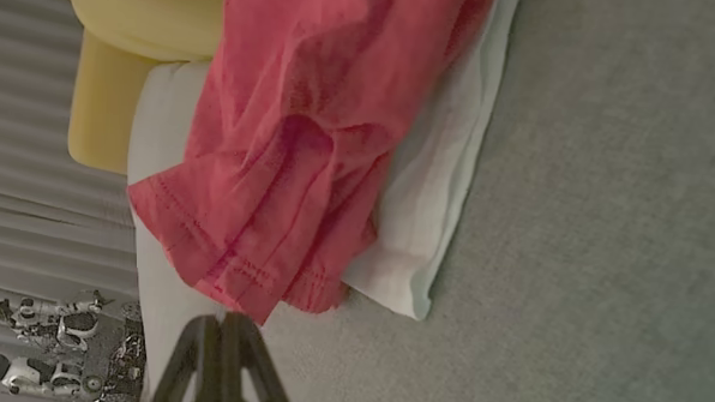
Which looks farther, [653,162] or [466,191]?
[466,191]

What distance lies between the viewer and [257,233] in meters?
0.231

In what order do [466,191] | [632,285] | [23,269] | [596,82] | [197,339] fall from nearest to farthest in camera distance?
1. [197,339]
2. [632,285]
3. [596,82]
4. [466,191]
5. [23,269]

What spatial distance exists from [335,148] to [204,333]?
129mm

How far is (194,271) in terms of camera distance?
0.764ft

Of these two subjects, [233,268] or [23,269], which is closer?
[233,268]

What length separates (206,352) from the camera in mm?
87

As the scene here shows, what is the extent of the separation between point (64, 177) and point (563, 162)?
12.653ft

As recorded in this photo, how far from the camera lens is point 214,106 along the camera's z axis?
0.295 meters

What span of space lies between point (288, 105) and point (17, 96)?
3.780 meters

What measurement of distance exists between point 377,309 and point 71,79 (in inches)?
146.14

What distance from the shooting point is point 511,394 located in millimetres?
178

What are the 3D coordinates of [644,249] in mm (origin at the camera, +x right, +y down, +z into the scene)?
(66, 12, 158)

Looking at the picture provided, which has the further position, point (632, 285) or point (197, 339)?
point (632, 285)

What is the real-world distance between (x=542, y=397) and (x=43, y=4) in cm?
383.5

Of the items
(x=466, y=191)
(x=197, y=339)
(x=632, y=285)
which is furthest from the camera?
(x=466, y=191)

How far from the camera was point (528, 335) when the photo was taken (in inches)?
7.02

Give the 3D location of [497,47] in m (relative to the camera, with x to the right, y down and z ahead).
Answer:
(0.043, -0.049, 0.216)

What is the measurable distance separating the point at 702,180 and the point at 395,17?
102mm

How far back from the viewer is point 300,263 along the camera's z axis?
0.758ft

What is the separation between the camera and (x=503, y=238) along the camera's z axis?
0.195 m

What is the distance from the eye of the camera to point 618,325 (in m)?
0.158

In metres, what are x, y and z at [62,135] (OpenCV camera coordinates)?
(-1.807, -0.436, 3.480)
